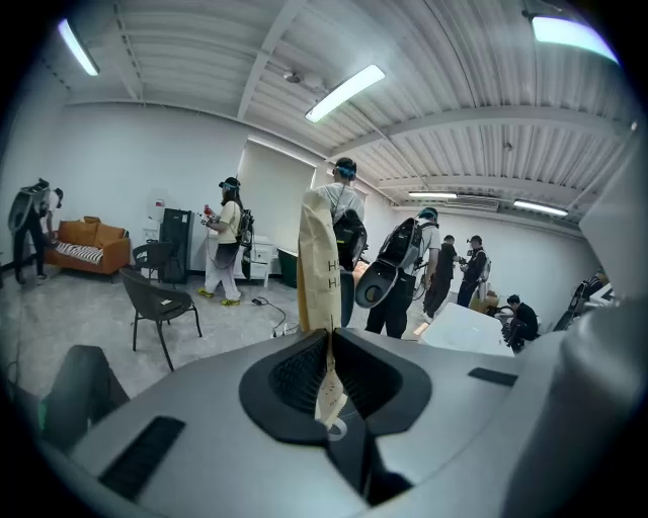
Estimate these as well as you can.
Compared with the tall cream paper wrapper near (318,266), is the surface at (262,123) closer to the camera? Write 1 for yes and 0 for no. 0
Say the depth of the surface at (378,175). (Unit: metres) The depth is 3.60m.
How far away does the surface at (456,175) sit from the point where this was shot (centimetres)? That's 236cm.
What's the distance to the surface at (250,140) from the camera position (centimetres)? 218cm.
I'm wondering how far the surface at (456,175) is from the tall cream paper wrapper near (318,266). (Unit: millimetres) That's roughly 3879mm.
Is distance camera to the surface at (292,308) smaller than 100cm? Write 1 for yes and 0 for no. 0
